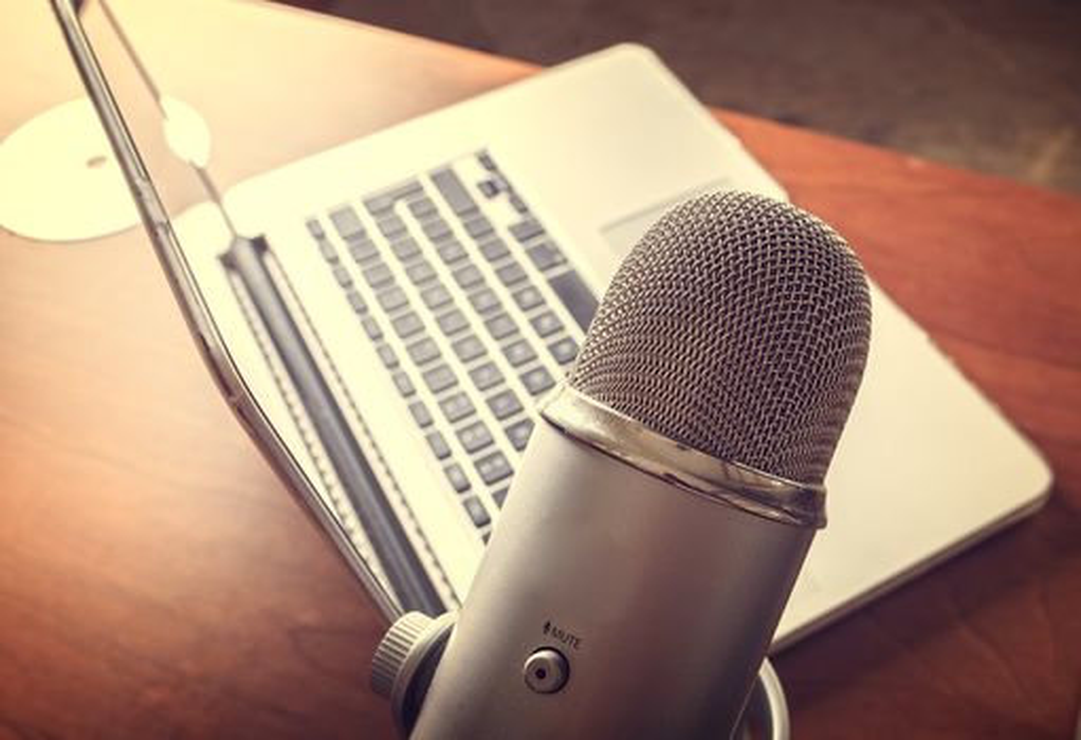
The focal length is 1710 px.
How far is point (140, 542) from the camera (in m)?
0.84
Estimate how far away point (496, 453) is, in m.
0.81
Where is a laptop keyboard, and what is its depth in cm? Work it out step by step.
Location: (460, 313)
Endpoints: (422, 178), (485, 538)
Apparent span = √((485 − 422)² + (538 − 178)²) = 365 px
Actual span ≈ 18.6 cm
Distance from the camera = focal length × actual span ÷ apparent span = 1710 × 18.6 ÷ 365 = 87.1 cm
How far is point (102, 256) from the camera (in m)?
0.94
